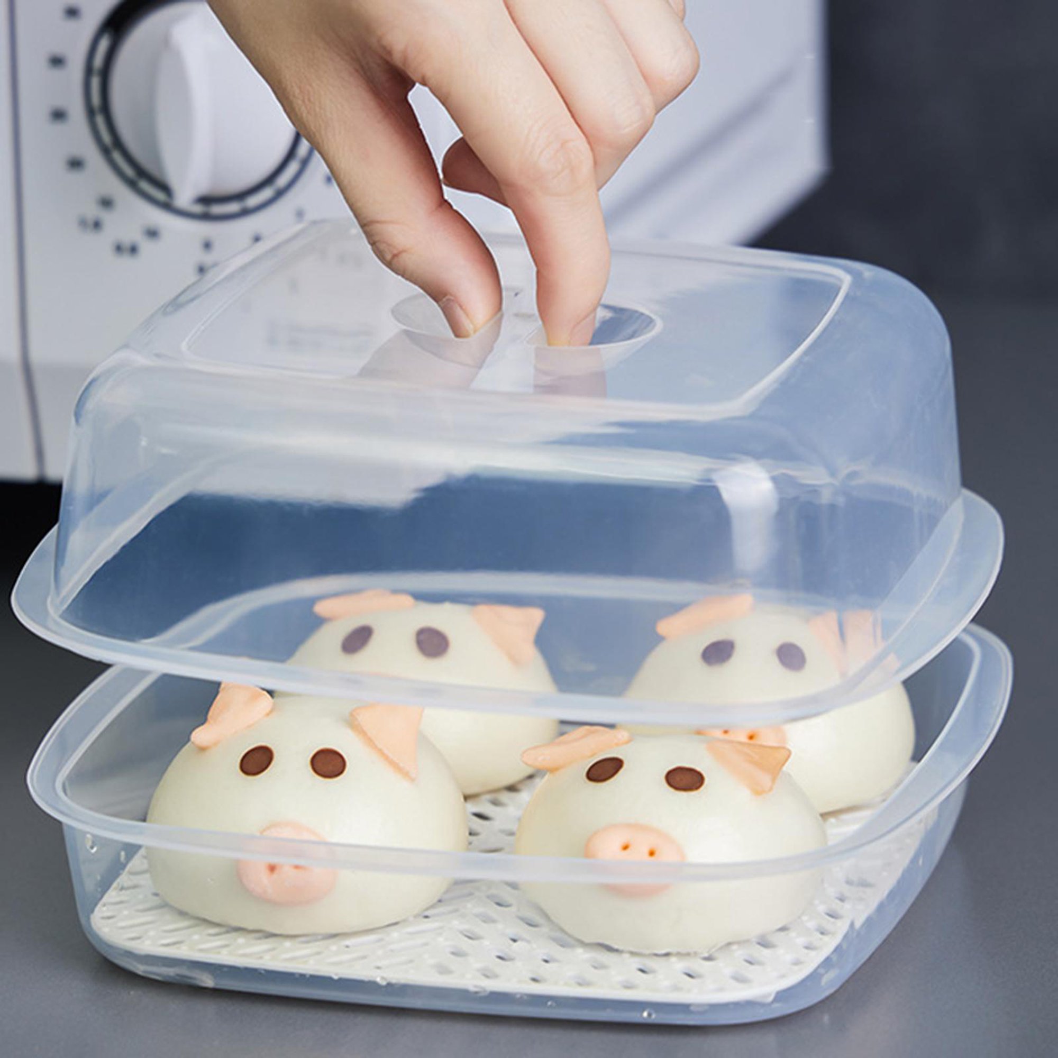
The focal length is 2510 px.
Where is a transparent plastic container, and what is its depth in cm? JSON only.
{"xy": [547, 593], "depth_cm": 54.7}
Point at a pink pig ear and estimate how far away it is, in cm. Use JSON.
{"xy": [574, 747], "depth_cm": 54.9}
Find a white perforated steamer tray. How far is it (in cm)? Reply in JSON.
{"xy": [522, 936], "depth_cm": 53.9}
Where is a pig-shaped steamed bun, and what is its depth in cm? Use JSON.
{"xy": [306, 804], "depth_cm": 53.3}
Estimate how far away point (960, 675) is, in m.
0.62
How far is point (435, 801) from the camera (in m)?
0.55
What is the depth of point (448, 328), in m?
0.59
